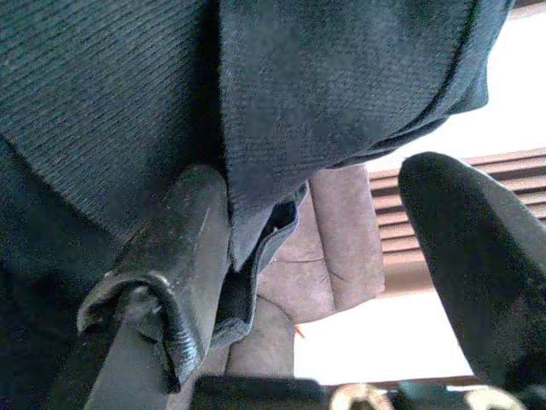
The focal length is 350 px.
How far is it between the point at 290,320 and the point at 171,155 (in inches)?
38.39

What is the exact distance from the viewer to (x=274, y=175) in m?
0.088

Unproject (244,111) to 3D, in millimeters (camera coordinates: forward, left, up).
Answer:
(78, 6, 20)

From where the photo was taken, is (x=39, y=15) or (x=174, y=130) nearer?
(x=39, y=15)

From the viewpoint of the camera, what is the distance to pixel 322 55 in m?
0.075

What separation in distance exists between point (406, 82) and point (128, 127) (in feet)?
0.213

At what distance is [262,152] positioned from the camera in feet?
0.274

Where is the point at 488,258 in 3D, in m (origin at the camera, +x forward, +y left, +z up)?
(0.065, -0.041, -0.011)

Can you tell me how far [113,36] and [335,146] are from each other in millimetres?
54

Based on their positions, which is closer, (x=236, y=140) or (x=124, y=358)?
(x=124, y=358)

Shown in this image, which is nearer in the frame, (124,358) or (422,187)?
(124,358)

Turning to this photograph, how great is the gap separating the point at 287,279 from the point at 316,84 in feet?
3.034

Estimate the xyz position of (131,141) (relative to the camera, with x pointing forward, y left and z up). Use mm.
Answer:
(80, 33, 14)

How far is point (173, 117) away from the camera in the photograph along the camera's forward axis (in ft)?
0.269

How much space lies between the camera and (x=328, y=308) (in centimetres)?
99.0

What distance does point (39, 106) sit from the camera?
68 mm

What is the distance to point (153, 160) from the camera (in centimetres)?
8.6

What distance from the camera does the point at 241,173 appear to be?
83mm

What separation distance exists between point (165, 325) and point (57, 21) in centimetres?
5.8

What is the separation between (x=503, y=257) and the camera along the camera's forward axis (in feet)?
0.203

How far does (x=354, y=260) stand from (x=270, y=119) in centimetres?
93.6
